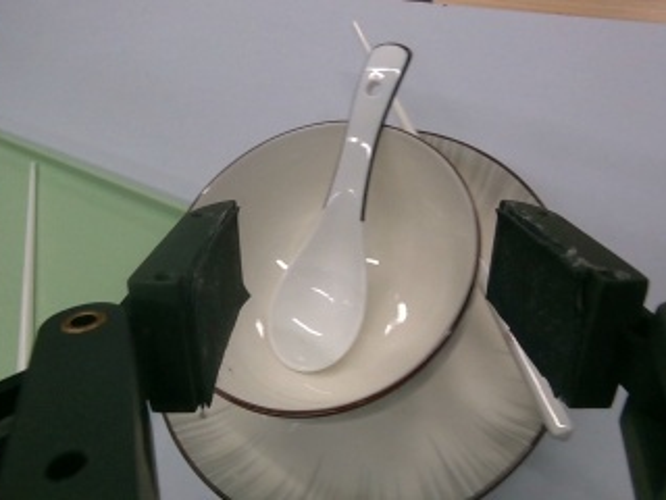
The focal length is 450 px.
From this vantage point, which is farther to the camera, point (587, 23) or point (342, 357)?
point (587, 23)

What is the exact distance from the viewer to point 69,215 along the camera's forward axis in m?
0.32

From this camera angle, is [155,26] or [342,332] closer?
[342,332]

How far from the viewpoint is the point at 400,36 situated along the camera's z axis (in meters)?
0.31

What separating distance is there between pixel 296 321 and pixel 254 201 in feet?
0.18

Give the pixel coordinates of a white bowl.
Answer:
(423,238)

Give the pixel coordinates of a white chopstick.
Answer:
(531, 380)

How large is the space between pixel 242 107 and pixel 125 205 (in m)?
0.10

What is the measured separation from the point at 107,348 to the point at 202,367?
1.8cm

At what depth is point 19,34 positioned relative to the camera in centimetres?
50.6

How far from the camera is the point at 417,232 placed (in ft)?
0.60

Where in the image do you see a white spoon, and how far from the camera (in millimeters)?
(327,282), 189 millimeters

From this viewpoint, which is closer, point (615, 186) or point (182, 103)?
point (615, 186)

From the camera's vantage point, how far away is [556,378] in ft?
0.27

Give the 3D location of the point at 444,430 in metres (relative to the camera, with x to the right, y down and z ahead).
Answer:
(0.043, 0.070, 0.175)

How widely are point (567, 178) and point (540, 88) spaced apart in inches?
2.56

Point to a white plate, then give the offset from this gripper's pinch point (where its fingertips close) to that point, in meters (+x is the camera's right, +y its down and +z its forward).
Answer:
[402, 446], offset (0.016, 0.071, 0.064)

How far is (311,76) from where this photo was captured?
31.9 cm

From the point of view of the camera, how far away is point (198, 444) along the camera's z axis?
0.18 meters

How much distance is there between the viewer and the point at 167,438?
0.702ft

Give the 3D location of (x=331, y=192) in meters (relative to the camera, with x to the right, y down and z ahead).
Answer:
(0.000, -0.023, 0.183)
